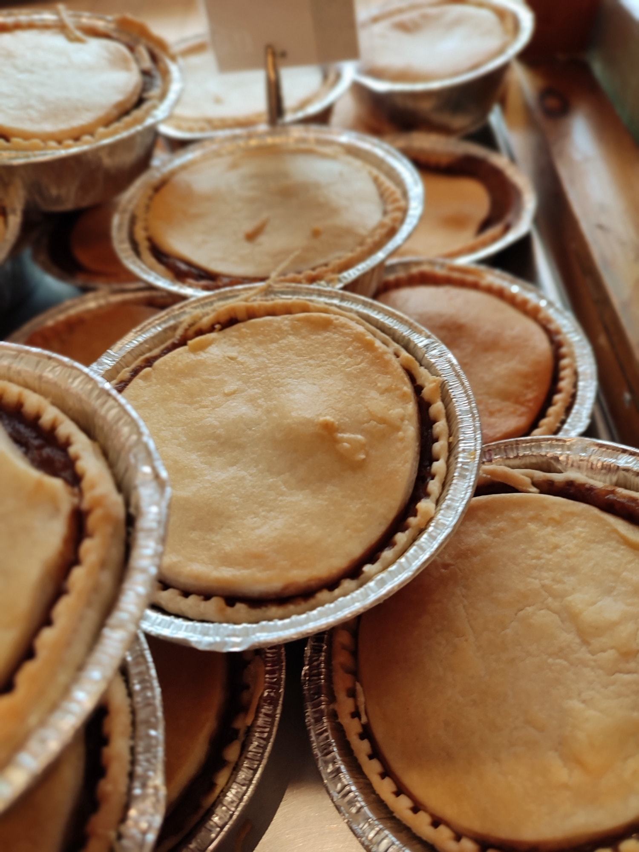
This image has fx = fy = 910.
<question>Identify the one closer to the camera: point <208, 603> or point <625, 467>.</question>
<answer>Point <208, 603></answer>
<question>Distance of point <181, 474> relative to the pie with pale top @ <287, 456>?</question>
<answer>3.0 centimetres</answer>
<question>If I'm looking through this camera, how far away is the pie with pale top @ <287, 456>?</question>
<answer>25.9 centimetres</answer>
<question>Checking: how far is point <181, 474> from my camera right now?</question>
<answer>25.7 centimetres</answer>
